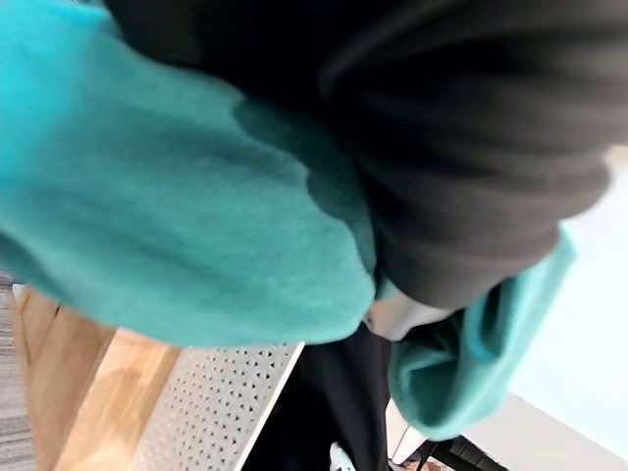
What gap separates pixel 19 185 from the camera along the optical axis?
2.98 inches

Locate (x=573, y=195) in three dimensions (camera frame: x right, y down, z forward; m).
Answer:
(0.057, -0.011, 0.068)

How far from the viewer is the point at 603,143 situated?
0.198 feet

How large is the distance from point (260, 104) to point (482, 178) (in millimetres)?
54

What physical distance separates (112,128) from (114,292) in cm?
4.5

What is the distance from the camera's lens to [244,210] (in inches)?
3.04

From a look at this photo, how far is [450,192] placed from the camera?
6.6 cm

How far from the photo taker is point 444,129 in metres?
0.060

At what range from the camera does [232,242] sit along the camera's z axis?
0.078 meters

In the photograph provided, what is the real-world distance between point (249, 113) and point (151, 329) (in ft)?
0.216

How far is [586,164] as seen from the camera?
0.064 m

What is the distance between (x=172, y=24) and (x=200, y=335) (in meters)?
0.078

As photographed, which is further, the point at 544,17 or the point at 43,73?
the point at 43,73

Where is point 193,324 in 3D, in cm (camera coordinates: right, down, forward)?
(-3.6, 2.2, 8.3)

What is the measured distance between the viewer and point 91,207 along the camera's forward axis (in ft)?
0.277

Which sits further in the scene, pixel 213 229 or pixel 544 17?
pixel 213 229

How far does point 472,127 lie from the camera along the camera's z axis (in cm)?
5.8

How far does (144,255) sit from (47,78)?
0.183 ft

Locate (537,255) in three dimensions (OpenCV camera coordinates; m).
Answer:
(0.056, 0.003, 0.077)

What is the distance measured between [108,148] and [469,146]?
9.2cm
